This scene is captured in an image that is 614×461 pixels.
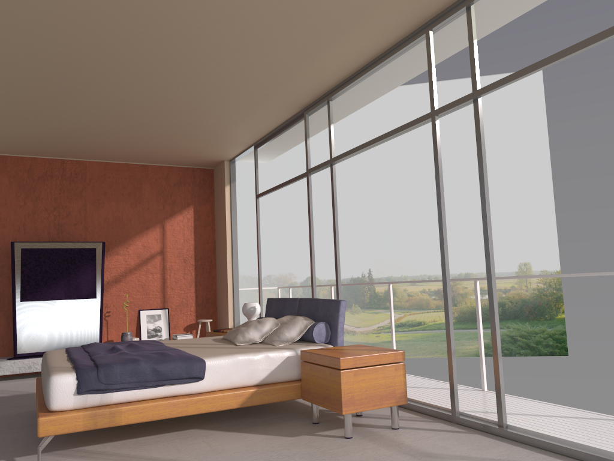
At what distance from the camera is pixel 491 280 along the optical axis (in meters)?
3.73

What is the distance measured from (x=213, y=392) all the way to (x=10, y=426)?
192cm

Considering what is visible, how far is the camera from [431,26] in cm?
428

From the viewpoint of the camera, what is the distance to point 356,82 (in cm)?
533

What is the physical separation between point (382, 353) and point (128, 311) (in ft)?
18.0

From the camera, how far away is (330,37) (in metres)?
4.51

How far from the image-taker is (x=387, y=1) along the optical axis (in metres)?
3.97

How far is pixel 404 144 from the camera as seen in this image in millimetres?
25002

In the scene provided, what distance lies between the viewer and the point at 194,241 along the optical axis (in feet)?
29.0

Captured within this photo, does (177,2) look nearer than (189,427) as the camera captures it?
Yes

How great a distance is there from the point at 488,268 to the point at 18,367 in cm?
619

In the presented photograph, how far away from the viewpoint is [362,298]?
81.2 feet

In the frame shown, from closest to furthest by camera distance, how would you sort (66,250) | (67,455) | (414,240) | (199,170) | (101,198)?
(67,455) < (66,250) < (101,198) < (199,170) < (414,240)

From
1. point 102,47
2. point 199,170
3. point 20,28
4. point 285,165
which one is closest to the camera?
point 20,28

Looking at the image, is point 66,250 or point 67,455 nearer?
point 67,455

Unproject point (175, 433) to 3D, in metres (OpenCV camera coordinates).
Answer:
(-1.00, 1.55, 4.05)

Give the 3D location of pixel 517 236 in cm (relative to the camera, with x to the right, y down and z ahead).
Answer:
(930, 25, 2354)

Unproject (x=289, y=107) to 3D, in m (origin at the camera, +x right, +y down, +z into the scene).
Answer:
(-0.21, -1.44, 6.20)

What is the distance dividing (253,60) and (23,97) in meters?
2.56

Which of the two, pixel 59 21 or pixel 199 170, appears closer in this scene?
pixel 59 21

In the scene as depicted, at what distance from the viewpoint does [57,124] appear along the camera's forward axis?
255 inches

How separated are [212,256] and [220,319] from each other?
106 centimetres

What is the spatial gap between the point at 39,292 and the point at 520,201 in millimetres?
21083
